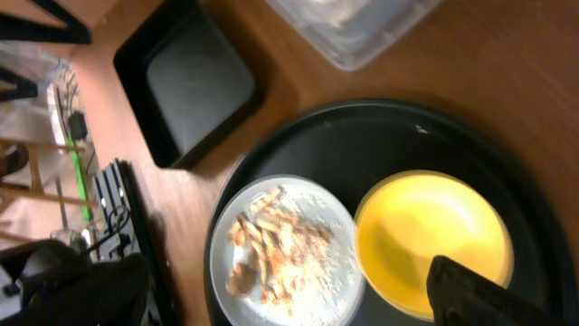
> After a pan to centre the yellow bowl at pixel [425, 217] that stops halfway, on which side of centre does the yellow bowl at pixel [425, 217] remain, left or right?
right
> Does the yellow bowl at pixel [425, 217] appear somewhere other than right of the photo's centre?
no
